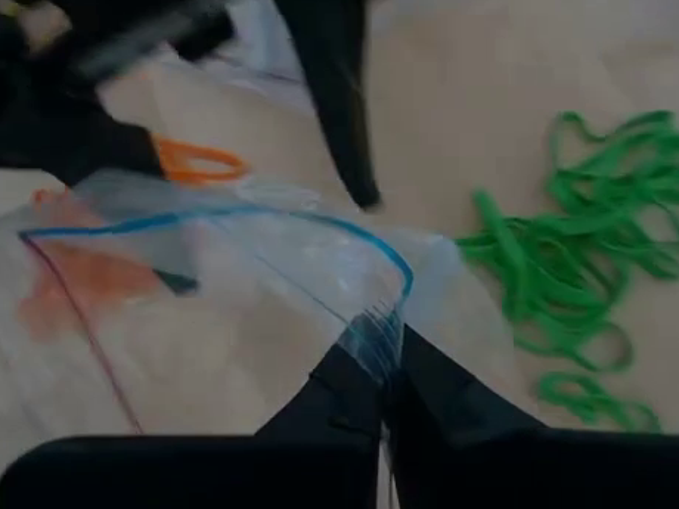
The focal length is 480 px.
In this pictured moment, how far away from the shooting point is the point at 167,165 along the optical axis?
0.313m

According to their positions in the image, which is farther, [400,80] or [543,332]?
[400,80]

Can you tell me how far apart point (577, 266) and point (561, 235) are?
0.017 metres

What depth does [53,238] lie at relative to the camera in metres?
0.325

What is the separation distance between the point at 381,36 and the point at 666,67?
6.59 inches

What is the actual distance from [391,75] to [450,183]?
3.29 inches

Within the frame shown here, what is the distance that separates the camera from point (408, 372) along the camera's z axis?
76mm

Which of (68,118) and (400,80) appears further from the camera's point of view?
(400,80)

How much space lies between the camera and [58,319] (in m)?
0.307

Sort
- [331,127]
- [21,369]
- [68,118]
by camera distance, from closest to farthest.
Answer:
[331,127]
[68,118]
[21,369]

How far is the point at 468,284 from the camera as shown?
26.2 centimetres

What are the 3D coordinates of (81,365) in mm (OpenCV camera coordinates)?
(-161, 69, 295)

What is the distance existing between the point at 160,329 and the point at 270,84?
0.575ft

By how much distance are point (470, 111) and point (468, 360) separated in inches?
5.79

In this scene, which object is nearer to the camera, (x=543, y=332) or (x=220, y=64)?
(x=543, y=332)

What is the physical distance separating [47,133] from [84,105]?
0.83 inches

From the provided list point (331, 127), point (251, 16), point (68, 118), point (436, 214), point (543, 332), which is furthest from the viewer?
point (251, 16)

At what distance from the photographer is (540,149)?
0.276 metres

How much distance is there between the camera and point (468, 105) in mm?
292

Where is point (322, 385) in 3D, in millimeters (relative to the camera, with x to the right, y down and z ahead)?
(-3, 19, 71)

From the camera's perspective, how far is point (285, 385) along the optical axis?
10.51 inches

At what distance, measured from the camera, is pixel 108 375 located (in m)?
0.289

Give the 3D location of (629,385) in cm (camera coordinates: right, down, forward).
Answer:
(14.1, 6.4, 23.5)
